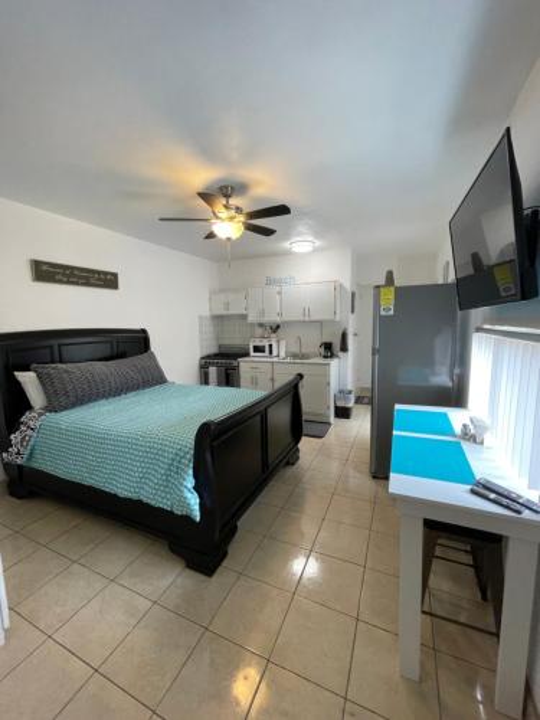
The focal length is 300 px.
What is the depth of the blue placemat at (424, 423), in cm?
184.9
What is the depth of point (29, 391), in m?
2.51
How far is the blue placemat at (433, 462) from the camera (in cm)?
136.6
